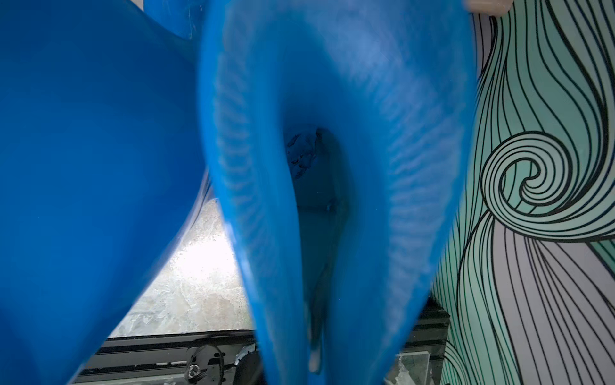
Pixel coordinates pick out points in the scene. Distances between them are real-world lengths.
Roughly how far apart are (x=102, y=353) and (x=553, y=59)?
66.2cm

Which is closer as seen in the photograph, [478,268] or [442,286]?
[478,268]

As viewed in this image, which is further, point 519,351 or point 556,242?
point 519,351

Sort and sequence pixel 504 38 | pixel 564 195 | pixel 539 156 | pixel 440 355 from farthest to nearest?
pixel 440 355, pixel 504 38, pixel 539 156, pixel 564 195

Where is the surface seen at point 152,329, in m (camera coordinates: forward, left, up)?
(0.309, 0.230, -0.187)

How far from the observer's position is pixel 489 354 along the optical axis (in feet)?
1.015

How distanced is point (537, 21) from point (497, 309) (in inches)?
13.58

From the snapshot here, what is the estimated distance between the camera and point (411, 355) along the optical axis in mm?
378

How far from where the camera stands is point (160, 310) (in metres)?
0.308

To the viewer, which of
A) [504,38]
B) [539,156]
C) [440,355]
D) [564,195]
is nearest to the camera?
[564,195]

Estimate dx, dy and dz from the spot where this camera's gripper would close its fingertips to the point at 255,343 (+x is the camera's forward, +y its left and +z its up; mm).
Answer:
(225, 86, -161)

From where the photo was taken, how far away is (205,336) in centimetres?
31.7

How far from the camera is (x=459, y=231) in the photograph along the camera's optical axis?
1.178 feet

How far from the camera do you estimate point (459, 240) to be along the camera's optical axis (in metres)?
0.359

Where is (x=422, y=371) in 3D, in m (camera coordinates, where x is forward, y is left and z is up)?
(0.387, -0.195, -0.302)

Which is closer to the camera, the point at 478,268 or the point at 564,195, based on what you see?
the point at 564,195

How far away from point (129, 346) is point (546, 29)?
65.1 centimetres

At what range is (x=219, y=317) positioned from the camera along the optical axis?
1.060 ft

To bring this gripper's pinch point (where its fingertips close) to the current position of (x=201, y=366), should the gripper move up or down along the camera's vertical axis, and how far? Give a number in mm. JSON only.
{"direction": "down", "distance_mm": 191}

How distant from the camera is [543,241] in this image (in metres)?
0.248

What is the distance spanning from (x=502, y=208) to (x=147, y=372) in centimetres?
54.1

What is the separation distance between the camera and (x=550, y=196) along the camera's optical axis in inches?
9.52

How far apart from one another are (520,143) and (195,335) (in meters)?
0.504

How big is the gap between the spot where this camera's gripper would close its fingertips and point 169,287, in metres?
0.305

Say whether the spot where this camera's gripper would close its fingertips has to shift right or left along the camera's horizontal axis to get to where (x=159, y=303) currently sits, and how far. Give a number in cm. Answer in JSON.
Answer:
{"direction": "left", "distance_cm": 22.0}

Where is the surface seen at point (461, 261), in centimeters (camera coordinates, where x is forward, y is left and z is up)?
(35.7, -24.5, -11.0)

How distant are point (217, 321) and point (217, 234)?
126 mm
